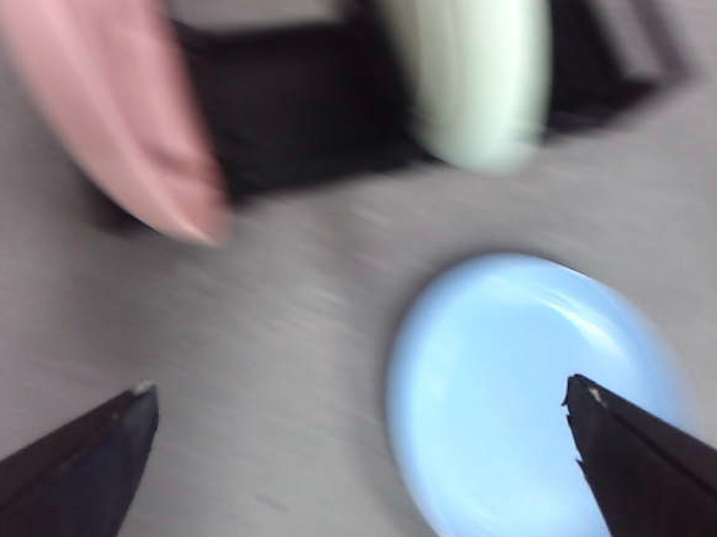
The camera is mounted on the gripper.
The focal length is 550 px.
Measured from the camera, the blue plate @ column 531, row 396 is 0.376 m away.
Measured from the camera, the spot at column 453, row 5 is 0.235 m away.
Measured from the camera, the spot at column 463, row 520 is 0.340 m away.
